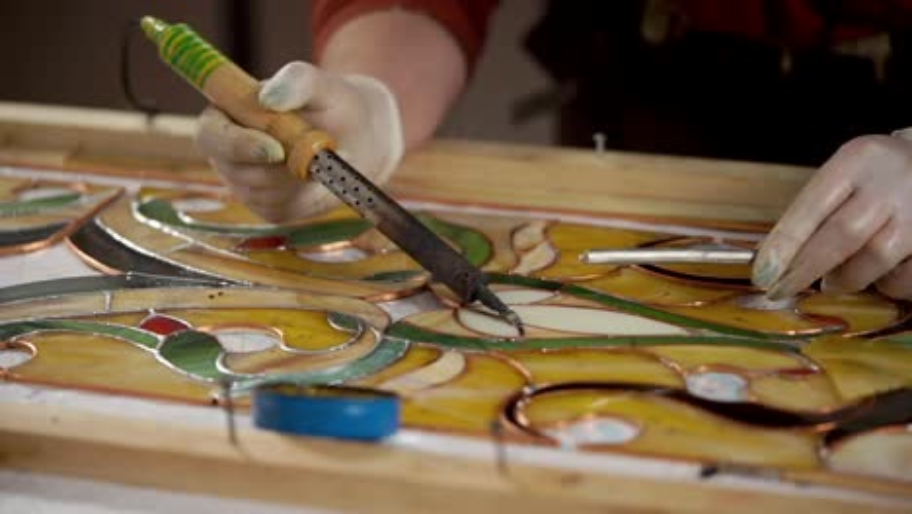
Between the white glass piece at x=568, y=322 and the green glass piece at x=566, y=341, what's the distance in meters?
Answer:
0.034 metres
Which one is less deep in the scene, the green glass piece at x=566, y=341 or the white glove at x=322, y=110?
Answer:
The green glass piece
Q: distance between the yellow glass piece at x=234, y=263 and pixel x=630, y=333 in meters?
Answer:
0.261 metres
Can you tell how far the metal stick at x=667, y=256 is from the camera in meters?
Answer:
1.232 metres
